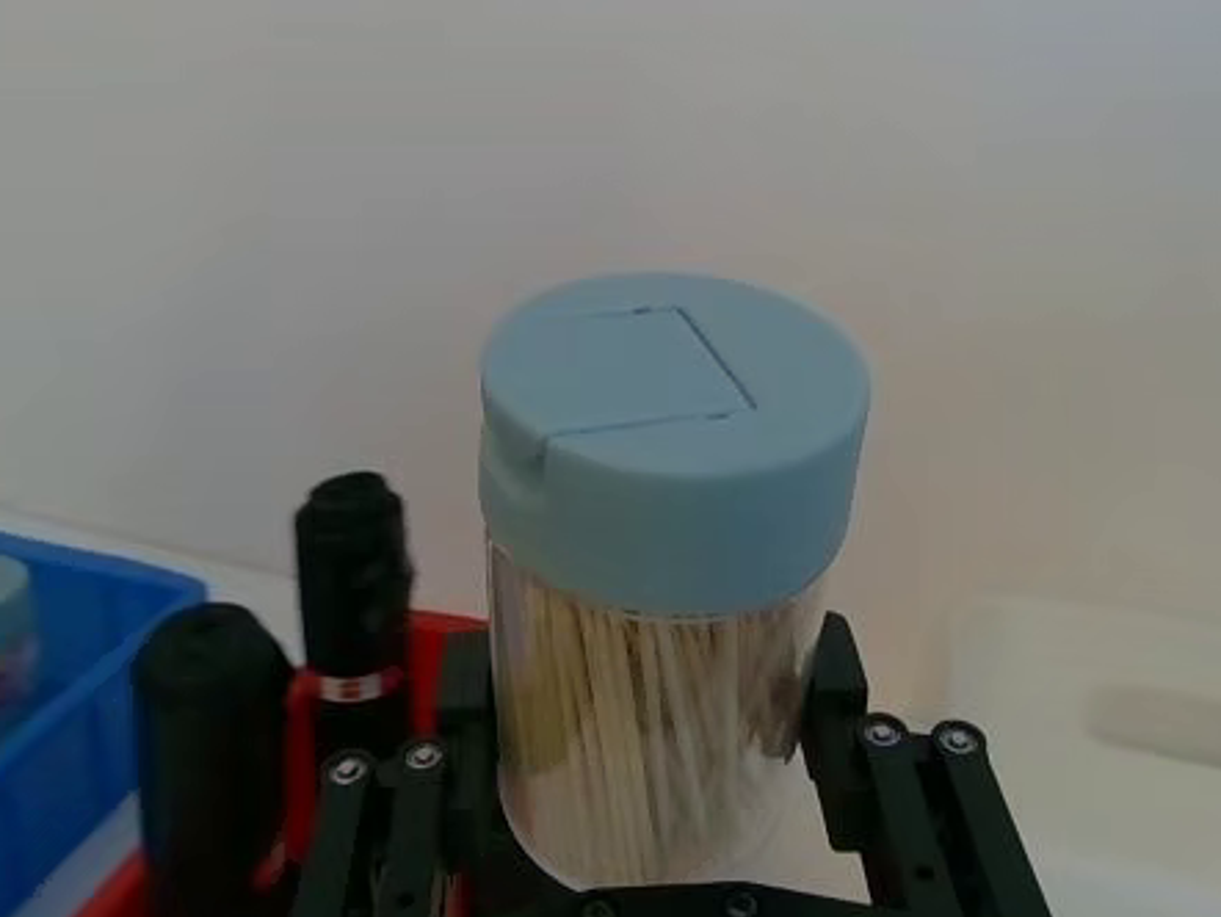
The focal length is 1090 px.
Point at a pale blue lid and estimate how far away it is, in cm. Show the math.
Position in the image: (669, 418)
Endpoints: (484, 439), (857, 450)
Size in pixels = √((857 − 484)² + (450 − 439)²) = 373 px
True size ≈ 4.1 cm
Depth = focal length × true size / size in pixels = 1090 × 4.1 / 373 = 12.0 cm
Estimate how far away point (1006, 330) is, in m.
0.460
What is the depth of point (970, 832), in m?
0.125
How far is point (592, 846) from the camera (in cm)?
14.3
